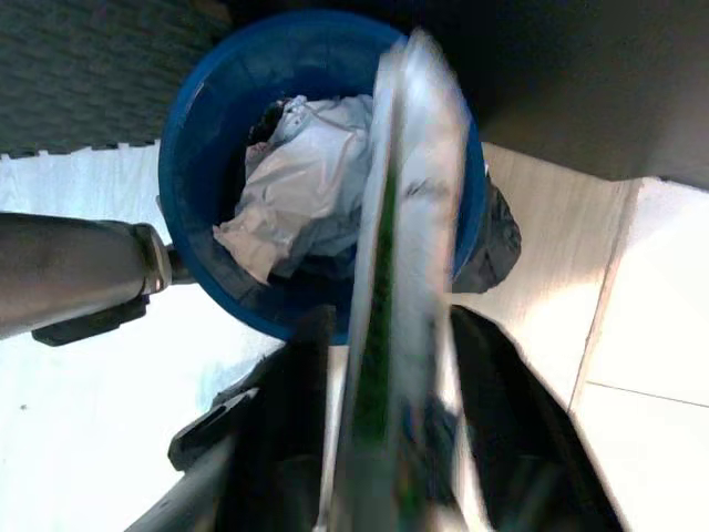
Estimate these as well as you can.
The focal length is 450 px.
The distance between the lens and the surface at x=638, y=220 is 25.5 in.
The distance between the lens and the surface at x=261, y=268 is 18.4 in.
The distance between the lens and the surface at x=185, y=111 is 14.8 in.
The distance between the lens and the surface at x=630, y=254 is 25.6 in.
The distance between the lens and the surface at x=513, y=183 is 24.3 in.
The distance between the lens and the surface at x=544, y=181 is 24.6 in.
